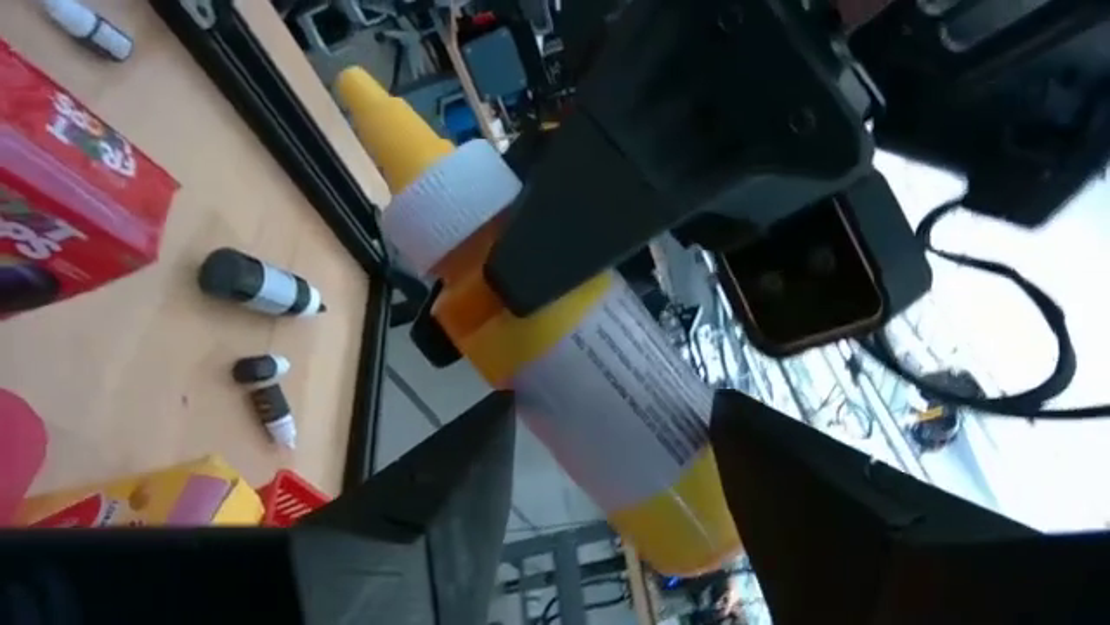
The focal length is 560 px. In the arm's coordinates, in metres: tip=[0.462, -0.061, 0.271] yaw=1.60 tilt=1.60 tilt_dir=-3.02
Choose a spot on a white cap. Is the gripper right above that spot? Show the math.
White cap: pixel (469, 184)
Going straight down, the gripper lands at: (611, 411)
Error right in the image ≈ -0.050 m
Error up in the image ≈ 0.014 m
Image right, in the arm's axes = (cos(yaw), sin(yaw)) = (cos(1.60), sin(1.60)) = (-0.029, 1.000)
Image up, in the arm's axes = (-sin(yaw), cos(yaw)) = (-1.000, -0.029)
Move = error right × image right + error up × image up = -0.050 × (-0.029, 1.000) + 0.014 × (-1.000, -0.029) = (-0.013, -0.050) m
Goal = tip + move = (0.462, -0.061) + (-0.013, -0.050) = (0.449, -0.111) m
Distance to move = √((-0.013)² + (-0.050)²) = 0.052 m
Lined up (within 0.02 m)? 0.052 ≥ 0.02, so no
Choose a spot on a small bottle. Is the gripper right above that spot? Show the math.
Small bottle: pixel (236, 278)
Going straight down, the gripper lands at: (611, 411)
Error right in the image ≈ -0.051 m
Error up in the image ≈ 0.266 m
Image right, in the arm's axes = (cos(yaw), sin(yaw)) = (cos(1.60), sin(1.60)) = (-0.029, 1.000)
Image up, in the arm's axes = (-sin(yaw), cos(yaw)) = (-1.000, -0.029)
Move = error right × image right + error up × image up = -0.051 × (-0.029, 1.000) + 0.266 × (-1.000, -0.029) = (-0.265, -0.059) m
Goal = tip + move = (0.462, -0.061) + (-0.265, -0.059) = (0.197, -0.120) m
Distance to move = √((-0.265)² + (-0.059)²) = 0.271 m
Lined up (within 0.02 m)? 0.271 ≥ 0.02, so no
